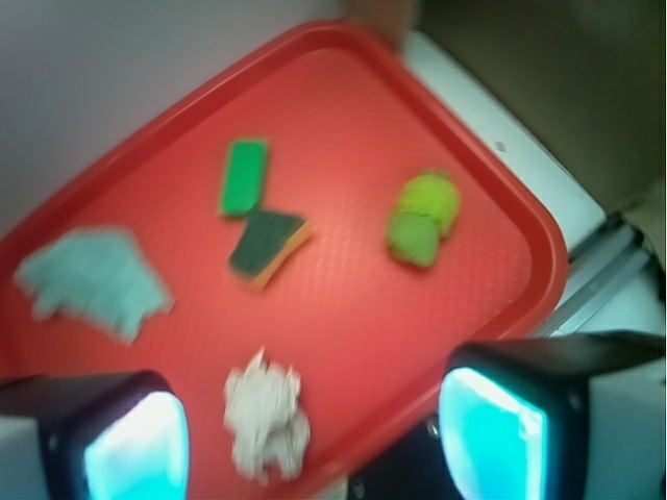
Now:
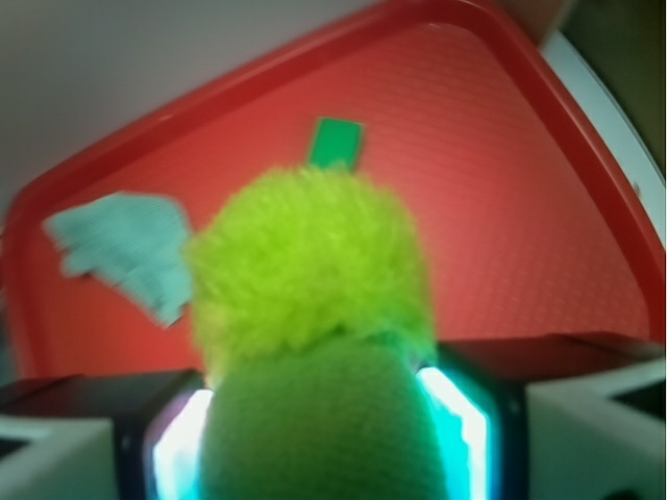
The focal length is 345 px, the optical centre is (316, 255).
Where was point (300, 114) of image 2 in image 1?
[217, 141]
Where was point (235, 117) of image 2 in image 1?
[164, 153]
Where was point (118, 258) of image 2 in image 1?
[82, 288]
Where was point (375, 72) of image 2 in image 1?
[273, 98]
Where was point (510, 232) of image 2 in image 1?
[400, 203]
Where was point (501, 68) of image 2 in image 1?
[373, 76]
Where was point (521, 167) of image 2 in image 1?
[401, 150]
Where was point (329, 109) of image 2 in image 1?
[240, 134]
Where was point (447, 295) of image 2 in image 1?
[359, 262]
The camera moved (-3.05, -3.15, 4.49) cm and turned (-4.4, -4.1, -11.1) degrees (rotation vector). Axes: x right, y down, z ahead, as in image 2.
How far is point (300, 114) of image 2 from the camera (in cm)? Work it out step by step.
Match in image 1: (217, 141)
Lens distortion: small
With the camera's turn undone = (217, 141) rotated by (4.4, 4.1, 11.1) degrees = (267, 98)
Shift in x = 267 - 300 = -33 px
Pixels from centre = 267 - 316 = -49 px
Depth = (focal length · move right - pixels from centre · move ahead) / shift = (345 · (-3.05) - (-49) · 4.49) / (-33) = (-1052.25 - (-220.01)) / (-33) = -832.24 / (-33) = 25.2 cm
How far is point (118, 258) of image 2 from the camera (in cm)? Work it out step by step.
Match in image 1: (82, 288)
Lens distortion: too large to triangulate
Depth by eye ≈ 23.6 cm
